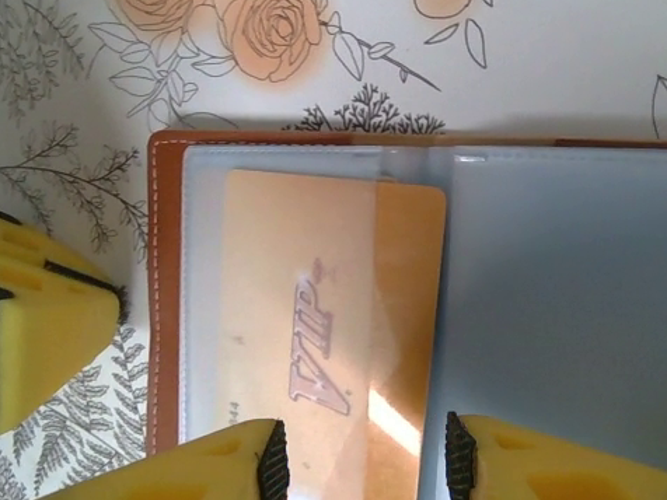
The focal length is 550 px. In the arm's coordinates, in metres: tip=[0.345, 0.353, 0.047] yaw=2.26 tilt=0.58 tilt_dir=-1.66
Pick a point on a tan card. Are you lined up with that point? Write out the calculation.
Tan card: pixel (329, 258)
Going straight down, the gripper lands at: (410, 401)
Gap right in the image ≈ -0.017 m
Gap up in the image ≈ 0.030 m
Image right, in the arm's axes = (cos(yaw), sin(yaw)) = (cos(2.26), sin(2.26)) = (-0.636, 0.772)
Image up, in the arm's axes = (-sin(yaw), cos(yaw)) = (-0.772, -0.636)
Move = gap right × image right + gap up × image up = -0.017 × (-0.636, 0.772) + 0.030 × (-0.772, -0.636) = (-0.012, -0.032) m
Goal = tip + move = (0.345, 0.353) + (-0.012, -0.032) = (0.333, 0.321) m
Distance to move = √((-0.012)² + (-0.032)²) = 0.034 m
Lined up (within 0.02 m)? 0.034 ≥ 0.02, so no
